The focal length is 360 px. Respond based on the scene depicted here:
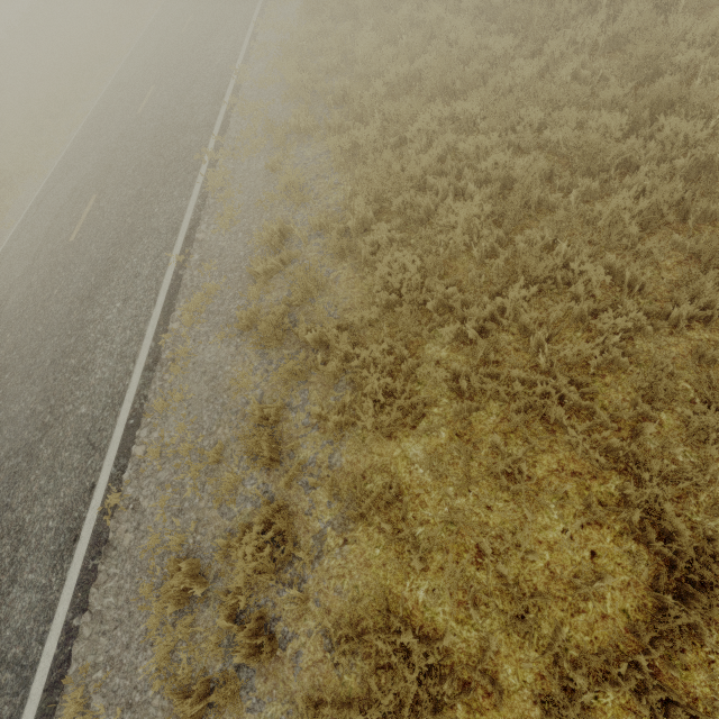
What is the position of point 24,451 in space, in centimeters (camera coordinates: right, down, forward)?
(-569, 155, 610)

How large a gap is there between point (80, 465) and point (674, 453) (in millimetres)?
7801

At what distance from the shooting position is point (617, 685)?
291 centimetres

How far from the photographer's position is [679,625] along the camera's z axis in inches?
116

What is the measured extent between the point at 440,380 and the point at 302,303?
2766 mm

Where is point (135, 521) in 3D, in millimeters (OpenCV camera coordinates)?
(-3146, 2279, 5047)

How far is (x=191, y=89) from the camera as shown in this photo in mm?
11477

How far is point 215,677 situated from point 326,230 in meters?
6.47

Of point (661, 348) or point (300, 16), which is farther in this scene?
point (300, 16)

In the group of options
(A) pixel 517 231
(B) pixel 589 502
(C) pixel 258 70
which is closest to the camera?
(B) pixel 589 502

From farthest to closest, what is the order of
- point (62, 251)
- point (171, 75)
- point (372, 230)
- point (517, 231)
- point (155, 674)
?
point (171, 75) > point (62, 251) > point (372, 230) > point (517, 231) > point (155, 674)

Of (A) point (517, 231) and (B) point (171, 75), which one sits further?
(B) point (171, 75)

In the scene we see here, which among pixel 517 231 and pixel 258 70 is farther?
pixel 258 70

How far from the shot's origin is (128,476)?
5402 mm

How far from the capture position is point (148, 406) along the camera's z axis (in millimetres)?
5945

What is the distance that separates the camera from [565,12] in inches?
267

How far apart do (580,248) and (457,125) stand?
3.99 m

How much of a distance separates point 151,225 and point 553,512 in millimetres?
9469

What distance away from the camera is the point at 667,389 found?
11.9 ft

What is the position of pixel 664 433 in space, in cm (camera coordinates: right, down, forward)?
(314, 76, 370)

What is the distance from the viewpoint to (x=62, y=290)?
26.7ft

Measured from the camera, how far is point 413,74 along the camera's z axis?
7.92 meters
